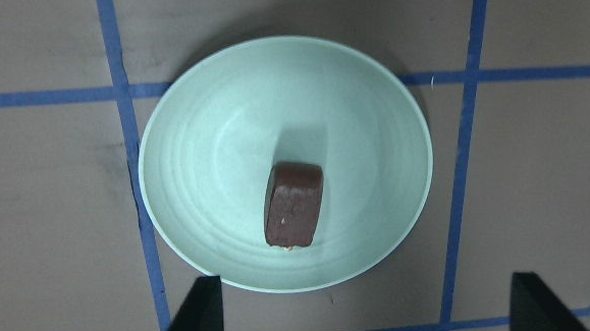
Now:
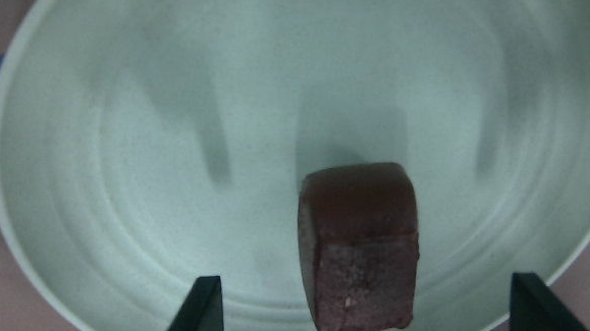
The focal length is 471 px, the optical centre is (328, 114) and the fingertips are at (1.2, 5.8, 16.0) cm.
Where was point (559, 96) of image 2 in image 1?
[402, 149]
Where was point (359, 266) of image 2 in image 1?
[291, 201]
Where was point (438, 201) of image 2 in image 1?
[342, 195]
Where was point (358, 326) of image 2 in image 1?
[285, 238]
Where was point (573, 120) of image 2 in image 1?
[408, 161]
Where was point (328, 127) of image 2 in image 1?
[291, 143]
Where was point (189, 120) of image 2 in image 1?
[227, 127]
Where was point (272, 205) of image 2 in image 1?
[257, 179]
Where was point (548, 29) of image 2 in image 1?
[397, 116]
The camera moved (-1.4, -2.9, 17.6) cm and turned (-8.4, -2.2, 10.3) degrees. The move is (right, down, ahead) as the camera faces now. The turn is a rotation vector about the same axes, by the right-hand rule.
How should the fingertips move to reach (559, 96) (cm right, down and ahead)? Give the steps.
Match in image 1: (402, 149)
Lens distortion: small
With the camera's turn undone = (402, 149) rotated by (8.4, 2.2, -10.3) degrees = (420, 65)
Parallax in x = 420 - 559 = -139 px
Pixels from centre = 420 - 328 = 92 px
Depth = (focal length · move right - pixels from centre · move ahead) / parallax = (471 · (-1.4) - 92 · 17.6) / (-139) = (-659.4 - 1619.2) / (-139) = -2278.6 / (-139) = 16.4 cm
Right of the camera = (x - centre x) · depth / focal length = (559 - 328) · 16.4 / 471 = 8.0 cm
Down from the camera = (y - centre y) · depth / focal length = (96 - 114) · 16.4 / 471 = -0.6 cm
Offset = (right, down, depth) - fingertips = (8.0, -0.6, 16.4) - (1.2, 5.8, 16.0) = (6.8, -6.4, 0.4) cm
Would closing now pinch that exact spot? no
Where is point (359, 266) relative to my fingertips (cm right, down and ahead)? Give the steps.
Match in image 1: (291, 201)
Lens distortion: small
With the camera's turn undone = (291, 201) rotated by (8.4, 2.2, -10.3) degrees = (319, 135)
Parallax in y = 135 - 266 = -131 px
Pixels from centre = 135 - 114 = 21 px
Depth = (focal length · move down - pixels from centre · move ahead) / parallax = (471 · (-2.9) - 21 · 17.6) / (-131) = (-1365.9 - 369.6) / (-131) = -1735.5 / (-131) = 13.2 cm
Right of the camera = (x - centre x) · depth / focal length = (359 - 328) · 13.2 / 471 = 0.9 cm
Down from the camera = (y - centre y) · depth / focal length = (266 - 114) · 13.2 / 471 = 4.3 cm
Offset = (right, down, depth) - fingertips = (0.9, 4.3, 13.2) - (1.2, 5.8, 16.0) = (-0.3, -1.5, -2.8) cm
Would closing now pinch that exact spot? no
